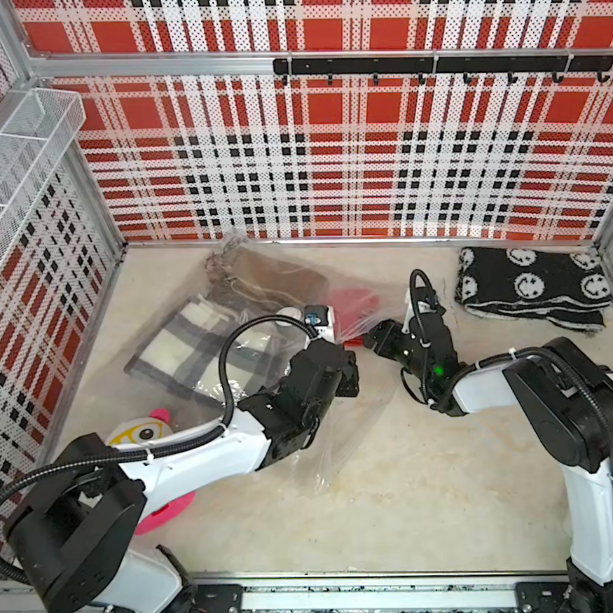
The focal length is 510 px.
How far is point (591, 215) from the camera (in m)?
1.22
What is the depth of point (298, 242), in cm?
131.1
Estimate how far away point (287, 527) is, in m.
0.83
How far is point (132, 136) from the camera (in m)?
1.05
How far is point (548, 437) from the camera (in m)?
0.57
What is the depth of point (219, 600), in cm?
75.4
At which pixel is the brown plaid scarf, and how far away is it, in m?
(236, 272), 1.098 m
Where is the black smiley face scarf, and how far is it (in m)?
(572, 288), 1.077 m
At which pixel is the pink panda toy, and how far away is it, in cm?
(158, 422), 88.5 cm
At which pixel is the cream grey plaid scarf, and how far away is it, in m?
(188, 350), 0.969 m
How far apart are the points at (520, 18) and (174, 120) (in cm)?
66.7
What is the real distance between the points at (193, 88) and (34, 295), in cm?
48.8
